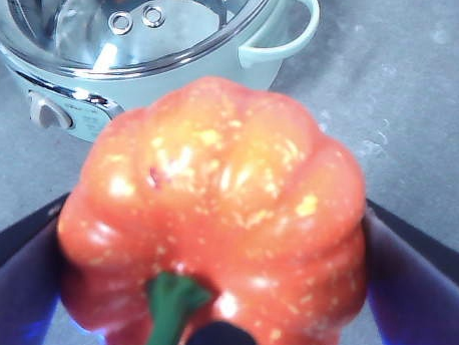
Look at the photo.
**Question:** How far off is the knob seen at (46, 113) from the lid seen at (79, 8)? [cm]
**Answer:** 15.4 centimeters

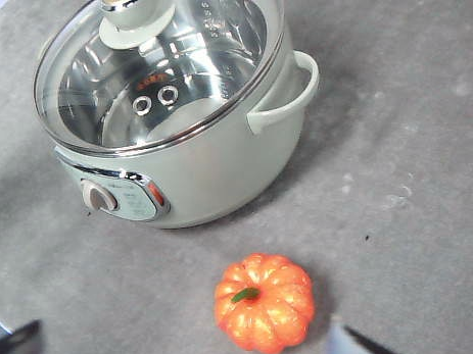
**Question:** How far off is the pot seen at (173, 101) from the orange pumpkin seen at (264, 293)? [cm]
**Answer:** 28.2 centimeters

